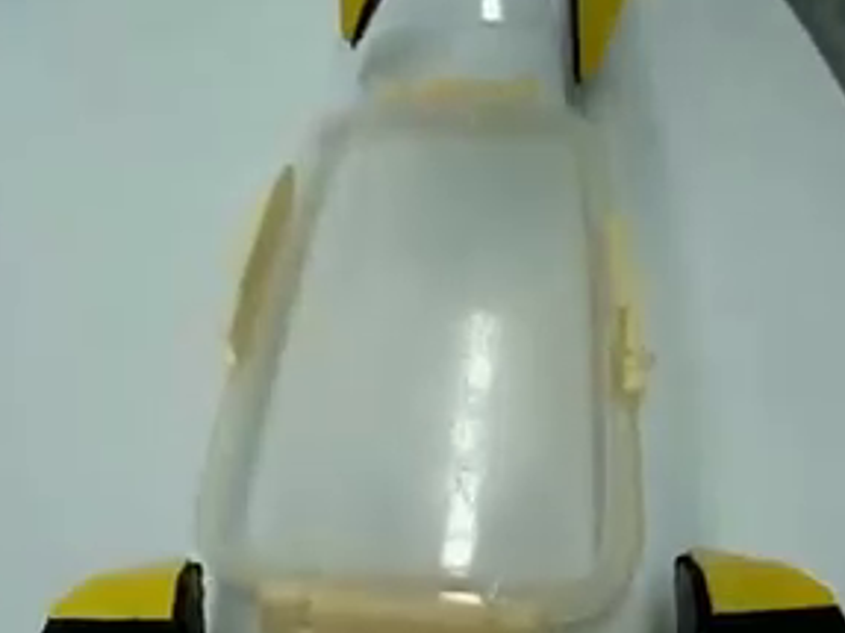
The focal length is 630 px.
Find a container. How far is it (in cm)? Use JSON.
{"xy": [422, 487], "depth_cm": 15.6}
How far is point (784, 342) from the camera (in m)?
0.18
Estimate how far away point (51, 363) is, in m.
0.18
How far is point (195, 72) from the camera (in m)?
0.27
